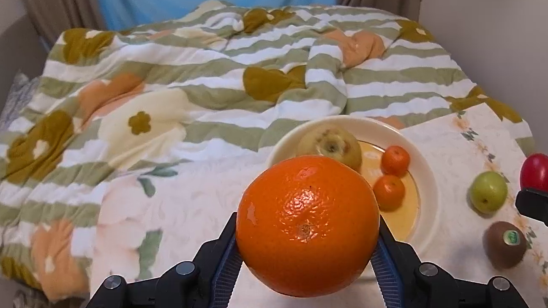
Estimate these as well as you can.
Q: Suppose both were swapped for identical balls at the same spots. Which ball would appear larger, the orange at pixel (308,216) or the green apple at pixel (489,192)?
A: The orange
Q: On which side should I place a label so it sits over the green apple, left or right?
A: Right
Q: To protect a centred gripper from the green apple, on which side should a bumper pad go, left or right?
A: Right
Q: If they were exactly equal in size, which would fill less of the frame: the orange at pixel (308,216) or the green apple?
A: The green apple
